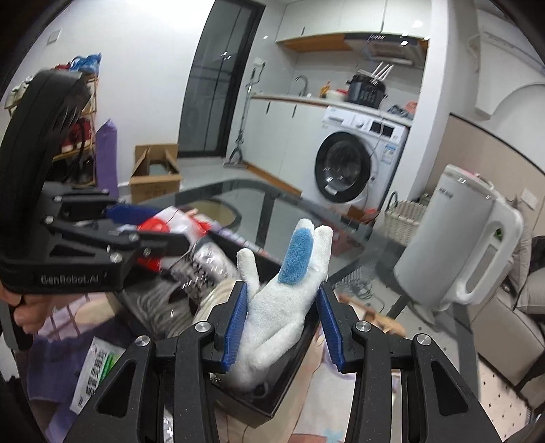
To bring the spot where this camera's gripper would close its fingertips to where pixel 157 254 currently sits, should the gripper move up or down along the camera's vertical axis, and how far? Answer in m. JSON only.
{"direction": "up", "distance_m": 0.024}

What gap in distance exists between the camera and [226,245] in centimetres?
19.7

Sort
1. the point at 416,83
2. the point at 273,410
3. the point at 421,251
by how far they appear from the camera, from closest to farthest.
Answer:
the point at 273,410
the point at 421,251
the point at 416,83

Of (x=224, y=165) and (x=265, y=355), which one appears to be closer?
(x=265, y=355)

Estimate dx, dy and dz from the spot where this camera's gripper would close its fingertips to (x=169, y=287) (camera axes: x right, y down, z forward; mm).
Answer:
(-96, 7, 25)

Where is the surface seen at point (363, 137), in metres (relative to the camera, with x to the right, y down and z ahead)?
(0.502, -0.610, 1.124)

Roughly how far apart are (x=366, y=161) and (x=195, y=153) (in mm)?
1809

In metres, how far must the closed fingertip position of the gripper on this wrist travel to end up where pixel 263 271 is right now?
0.061

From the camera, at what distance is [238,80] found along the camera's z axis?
1.819 metres

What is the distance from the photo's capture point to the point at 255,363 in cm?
8.6

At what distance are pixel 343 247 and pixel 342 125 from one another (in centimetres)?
115.4

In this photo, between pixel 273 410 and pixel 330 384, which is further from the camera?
pixel 330 384

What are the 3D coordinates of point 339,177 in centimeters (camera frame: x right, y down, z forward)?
(40.3, -41.6, 140.8)

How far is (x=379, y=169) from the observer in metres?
1.127

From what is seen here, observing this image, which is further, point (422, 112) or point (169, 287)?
point (422, 112)

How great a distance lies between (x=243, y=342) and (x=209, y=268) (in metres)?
0.096

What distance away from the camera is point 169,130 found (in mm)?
1189

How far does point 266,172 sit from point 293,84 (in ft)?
4.211

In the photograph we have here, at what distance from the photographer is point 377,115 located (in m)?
1.068

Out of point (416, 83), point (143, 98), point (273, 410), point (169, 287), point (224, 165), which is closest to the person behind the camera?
point (273, 410)

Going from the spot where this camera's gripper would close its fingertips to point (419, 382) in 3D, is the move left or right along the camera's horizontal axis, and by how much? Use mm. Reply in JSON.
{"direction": "right", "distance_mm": 44}

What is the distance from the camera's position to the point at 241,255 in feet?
0.417

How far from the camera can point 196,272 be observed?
169 millimetres

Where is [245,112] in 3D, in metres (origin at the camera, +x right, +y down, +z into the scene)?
(-0.427, -1.413, 2.077)

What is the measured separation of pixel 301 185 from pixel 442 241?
1540mm

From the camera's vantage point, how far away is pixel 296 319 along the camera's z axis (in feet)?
0.337

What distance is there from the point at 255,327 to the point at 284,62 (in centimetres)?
284.9
